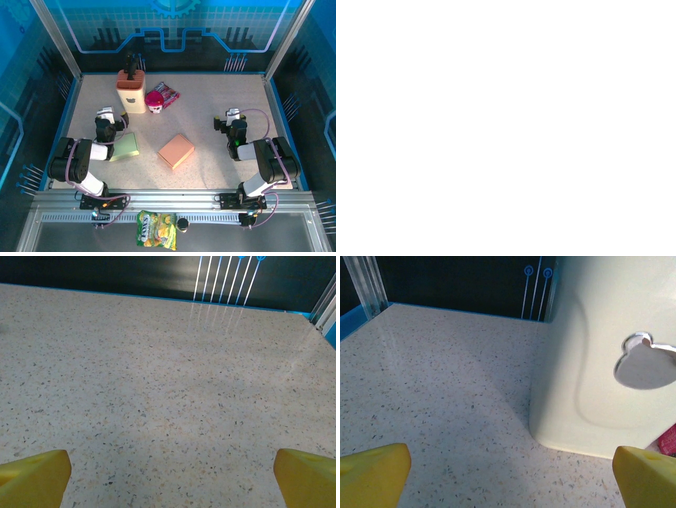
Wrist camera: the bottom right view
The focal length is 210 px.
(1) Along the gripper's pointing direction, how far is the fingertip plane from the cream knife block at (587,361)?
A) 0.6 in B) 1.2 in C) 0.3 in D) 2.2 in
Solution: D) 2.2 in
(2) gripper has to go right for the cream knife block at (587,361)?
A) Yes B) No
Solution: A) Yes
